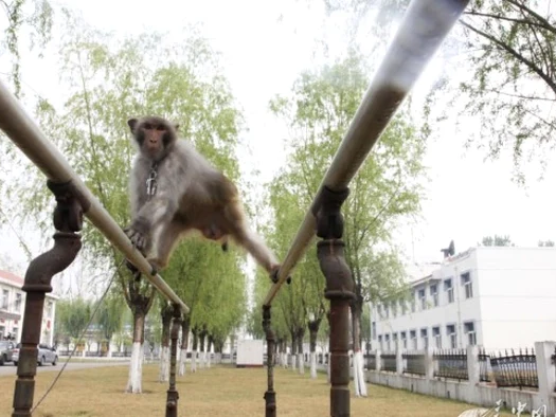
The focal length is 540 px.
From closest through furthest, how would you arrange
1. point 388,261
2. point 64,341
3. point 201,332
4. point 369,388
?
point 369,388 < point 388,261 < point 201,332 < point 64,341

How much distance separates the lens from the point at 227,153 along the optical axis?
1415 centimetres

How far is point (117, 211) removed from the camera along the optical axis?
12.3 m

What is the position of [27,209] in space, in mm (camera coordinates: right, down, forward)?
(-5758, 12, 12054)

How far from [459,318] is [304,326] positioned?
330 inches

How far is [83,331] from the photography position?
315 cm

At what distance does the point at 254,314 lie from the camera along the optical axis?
4053cm

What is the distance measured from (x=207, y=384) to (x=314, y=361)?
20.9 ft

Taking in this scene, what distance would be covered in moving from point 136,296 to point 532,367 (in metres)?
9.07

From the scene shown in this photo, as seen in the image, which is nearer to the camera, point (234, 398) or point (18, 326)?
point (234, 398)

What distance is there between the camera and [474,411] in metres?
4.93

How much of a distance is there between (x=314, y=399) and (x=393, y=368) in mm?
7269

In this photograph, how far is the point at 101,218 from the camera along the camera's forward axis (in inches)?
90.0

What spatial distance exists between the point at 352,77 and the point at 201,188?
34.1ft

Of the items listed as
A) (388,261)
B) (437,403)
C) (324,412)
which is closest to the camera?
(324,412)

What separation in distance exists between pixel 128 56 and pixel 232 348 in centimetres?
5485

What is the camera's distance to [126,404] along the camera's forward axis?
10740 mm

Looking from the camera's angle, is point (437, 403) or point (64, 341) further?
point (64, 341)

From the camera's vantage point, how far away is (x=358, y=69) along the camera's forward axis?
42.4 ft

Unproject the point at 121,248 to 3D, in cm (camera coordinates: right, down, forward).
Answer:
(-76, 19, 259)

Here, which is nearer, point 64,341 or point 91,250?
point 91,250

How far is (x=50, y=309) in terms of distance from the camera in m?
40.1

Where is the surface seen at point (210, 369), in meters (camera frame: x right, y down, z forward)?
(-4.25, 10.10, 33.58)
